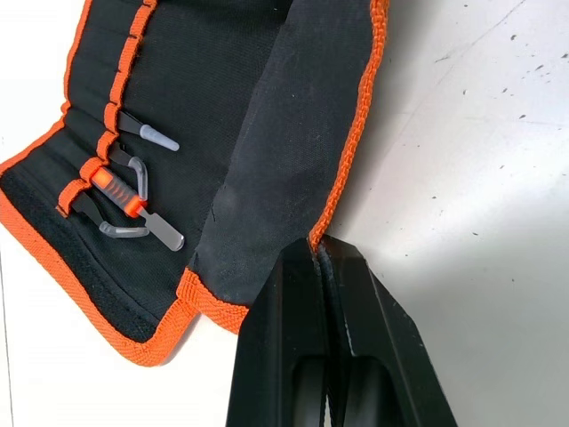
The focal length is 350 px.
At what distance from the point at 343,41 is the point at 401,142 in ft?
0.106

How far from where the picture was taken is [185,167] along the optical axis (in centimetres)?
14.1

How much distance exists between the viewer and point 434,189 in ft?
0.308

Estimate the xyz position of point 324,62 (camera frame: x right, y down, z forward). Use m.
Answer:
(0.012, -0.042, 0.099)

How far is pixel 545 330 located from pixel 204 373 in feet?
0.352

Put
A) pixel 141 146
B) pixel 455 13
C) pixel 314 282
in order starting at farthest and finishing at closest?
1. pixel 141 146
2. pixel 455 13
3. pixel 314 282

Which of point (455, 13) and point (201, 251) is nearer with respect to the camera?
point (455, 13)

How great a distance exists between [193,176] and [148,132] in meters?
0.035

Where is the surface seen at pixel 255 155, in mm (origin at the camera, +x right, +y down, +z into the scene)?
(-9, -18, 110)

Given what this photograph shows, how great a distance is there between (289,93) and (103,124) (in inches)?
4.79

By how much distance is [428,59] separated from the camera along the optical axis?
9.7cm

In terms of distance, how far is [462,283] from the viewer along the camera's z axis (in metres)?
0.089

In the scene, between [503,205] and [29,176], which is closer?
[503,205]

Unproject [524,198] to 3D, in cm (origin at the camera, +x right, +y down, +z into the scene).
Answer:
(5.8, -0.3, 8.3)

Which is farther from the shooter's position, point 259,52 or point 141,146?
point 141,146

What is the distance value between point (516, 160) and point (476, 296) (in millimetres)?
35

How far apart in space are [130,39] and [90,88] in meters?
0.040

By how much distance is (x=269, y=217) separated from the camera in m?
0.106

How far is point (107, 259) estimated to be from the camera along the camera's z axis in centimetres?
15.3

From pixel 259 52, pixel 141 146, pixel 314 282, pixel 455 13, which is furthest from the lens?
pixel 141 146

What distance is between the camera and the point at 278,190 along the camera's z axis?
105 mm

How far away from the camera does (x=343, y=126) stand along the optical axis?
0.096m

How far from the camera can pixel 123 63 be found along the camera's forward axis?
168mm
